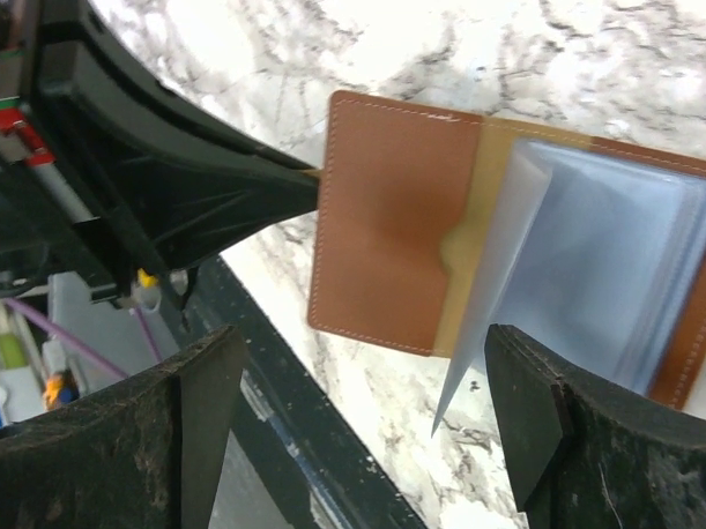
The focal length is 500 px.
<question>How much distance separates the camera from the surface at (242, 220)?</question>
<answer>23.3 centimeters</answer>
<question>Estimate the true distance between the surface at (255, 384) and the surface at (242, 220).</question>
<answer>18.6 centimeters</answer>
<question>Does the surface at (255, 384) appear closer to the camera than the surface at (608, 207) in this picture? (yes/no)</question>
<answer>no</answer>
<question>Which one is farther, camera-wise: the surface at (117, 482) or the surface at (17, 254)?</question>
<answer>the surface at (17, 254)</answer>
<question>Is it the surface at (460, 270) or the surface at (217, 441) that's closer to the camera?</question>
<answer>the surface at (217, 441)</answer>
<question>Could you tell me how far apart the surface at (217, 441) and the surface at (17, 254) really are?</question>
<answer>33.7 centimeters</answer>
